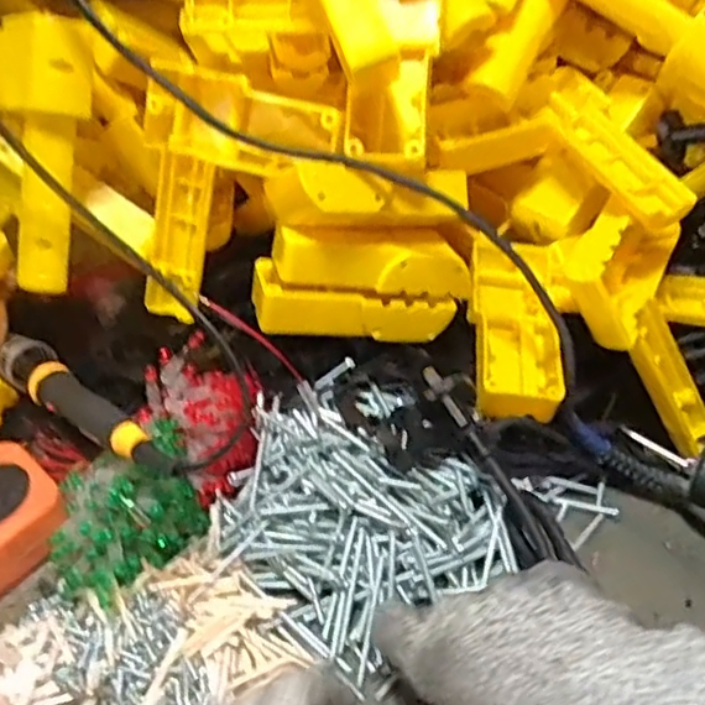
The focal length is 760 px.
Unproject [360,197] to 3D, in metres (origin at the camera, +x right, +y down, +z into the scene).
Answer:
(0.004, -0.083, 0.404)

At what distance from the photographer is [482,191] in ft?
1.688

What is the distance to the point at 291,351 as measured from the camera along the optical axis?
0.449 m

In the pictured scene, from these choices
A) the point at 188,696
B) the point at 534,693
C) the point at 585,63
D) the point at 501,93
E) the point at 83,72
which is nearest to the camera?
the point at 534,693

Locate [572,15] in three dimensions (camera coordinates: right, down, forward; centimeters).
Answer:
(14.8, -22.7, 50.8)

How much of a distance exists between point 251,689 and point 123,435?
13.8 centimetres

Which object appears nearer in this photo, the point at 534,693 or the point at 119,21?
the point at 534,693

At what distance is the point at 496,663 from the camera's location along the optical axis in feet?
0.923

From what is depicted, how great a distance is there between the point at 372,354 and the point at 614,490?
160 mm

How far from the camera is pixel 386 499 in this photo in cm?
40.4

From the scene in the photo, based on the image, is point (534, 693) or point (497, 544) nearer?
point (534, 693)

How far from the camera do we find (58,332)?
47.1cm

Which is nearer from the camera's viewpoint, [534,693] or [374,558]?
[534,693]

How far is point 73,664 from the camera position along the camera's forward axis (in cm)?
36.4

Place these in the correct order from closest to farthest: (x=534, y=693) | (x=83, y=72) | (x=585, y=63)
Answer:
(x=534, y=693)
(x=83, y=72)
(x=585, y=63)

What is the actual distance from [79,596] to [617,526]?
291 millimetres

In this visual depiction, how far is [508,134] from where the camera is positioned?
45.2 cm

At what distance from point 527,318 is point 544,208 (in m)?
0.080

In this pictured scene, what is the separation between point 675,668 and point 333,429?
223 mm

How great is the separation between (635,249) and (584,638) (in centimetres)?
25.9

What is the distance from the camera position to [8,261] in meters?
0.437

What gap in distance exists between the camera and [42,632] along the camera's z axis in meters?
0.375

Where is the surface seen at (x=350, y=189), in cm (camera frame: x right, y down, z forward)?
(-0.1, -8.6, 40.1)
